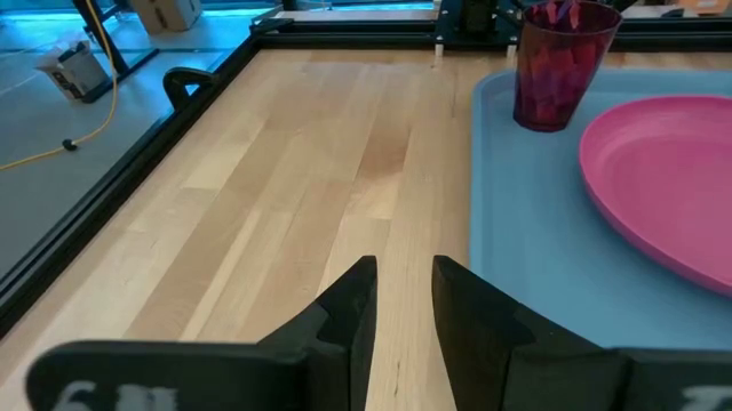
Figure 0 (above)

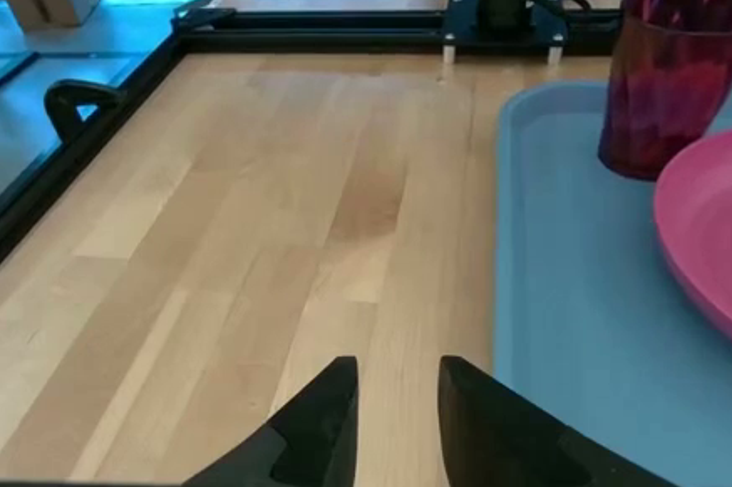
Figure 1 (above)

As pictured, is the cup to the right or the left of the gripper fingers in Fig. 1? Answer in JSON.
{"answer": "right"}
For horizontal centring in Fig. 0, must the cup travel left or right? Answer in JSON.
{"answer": "left"}
